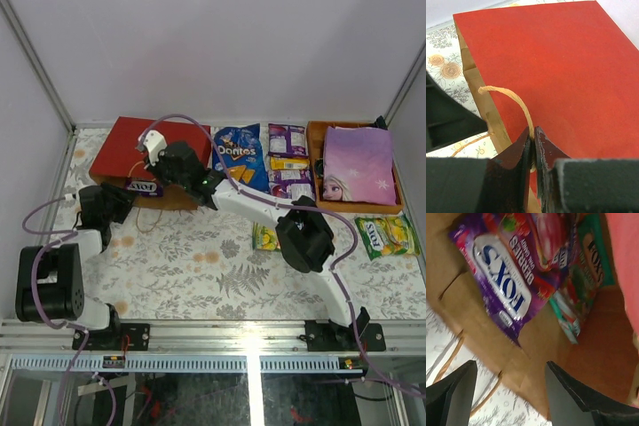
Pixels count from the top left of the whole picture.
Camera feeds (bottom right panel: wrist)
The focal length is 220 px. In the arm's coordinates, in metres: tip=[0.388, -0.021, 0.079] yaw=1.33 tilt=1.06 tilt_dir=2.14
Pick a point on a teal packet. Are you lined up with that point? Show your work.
Teal packet: pixel (594, 253)
Spot straight below the gripper: (450, 350)
Gap right in the image ≈ 0.252 m
Gap up in the image ≈ 0.116 m
Image right, in the arm's axes = (cos(yaw), sin(yaw)) = (cos(1.33), sin(1.33)) = (0.238, 0.971)
Image up, in the arm's axes = (-sin(yaw), cos(yaw)) = (-0.971, 0.238)
Move = gap right × image right + gap up × image up = 0.252 × (0.238, 0.971) + 0.116 × (-0.971, 0.238) = (-0.053, 0.272) m
Goal = tip + move = (0.388, -0.021) + (-0.053, 0.272) = (0.335, 0.251) m
Length of the move = √((-0.053)² + 0.272²) = 0.277 m
Lined up (within 0.02 m)? 0.277 ≥ 0.02, so no
